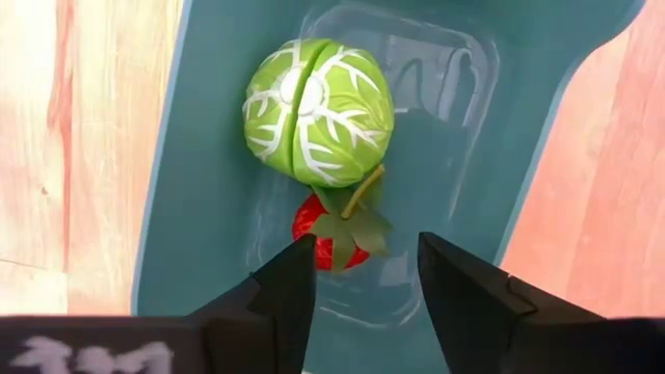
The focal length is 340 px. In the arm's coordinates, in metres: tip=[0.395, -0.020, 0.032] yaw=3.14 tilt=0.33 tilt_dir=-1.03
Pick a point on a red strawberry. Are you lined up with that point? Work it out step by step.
Red strawberry: pixel (326, 243)
Where the gripper would land: (370, 234)
Error right in the image ≈ -0.015 m
Error up in the image ≈ -0.003 m
Image right, in the arm's axes = (cos(yaw), sin(yaw)) = (cos(3.14), sin(3.14)) = (-1.000, 0.002)
Image up, in the arm's axes = (-sin(yaw), cos(yaw)) = (-0.002, -1.000)
Move = error right * image right + error up * image up = -0.015 * (-1.000, 0.002) + (-0.003) * (-0.002, -1.000) = (0.015, 0.003) m
New position = tip + move = (0.395, -0.020) + (0.015, 0.003) = (0.410, -0.017) m
Distance to move = sqrt(0.015^2 + 0.003^2) = 0.015 m
Lined up (within 0.02 m)? 0.015 < 0.02, so yes
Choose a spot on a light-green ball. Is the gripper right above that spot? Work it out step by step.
Light-green ball: pixel (316, 109)
Where the gripper would land: (370, 234)
Error right in the image ≈ -0.015 m
Error up in the image ≈ 0.042 m
Image right, in the arm's axes = (cos(yaw), sin(yaw)) = (cos(3.14), sin(3.14)) = (-1.000, 0.002)
Image up, in the arm's axes = (-sin(yaw), cos(yaw)) = (-0.002, -1.000)
Move = error right * image right + error up * image up = -0.015 * (-1.000, 0.002) + 0.042 * (-0.002, -1.000) = (0.015, -0.042) m
New position = tip + move = (0.395, -0.020) + (0.015, -0.042) = (0.410, -0.062) m
Distance to move = sqrt(0.015^2 + (-0.042)^2) = 0.045 m
Lined up (within 0.02 m)? 0.045 >= 0.02, so no
